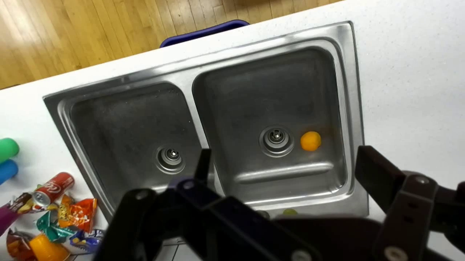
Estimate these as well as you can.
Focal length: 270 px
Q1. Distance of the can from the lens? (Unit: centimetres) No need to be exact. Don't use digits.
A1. seventy-six centimetres

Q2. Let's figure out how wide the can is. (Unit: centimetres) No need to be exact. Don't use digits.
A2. six centimetres

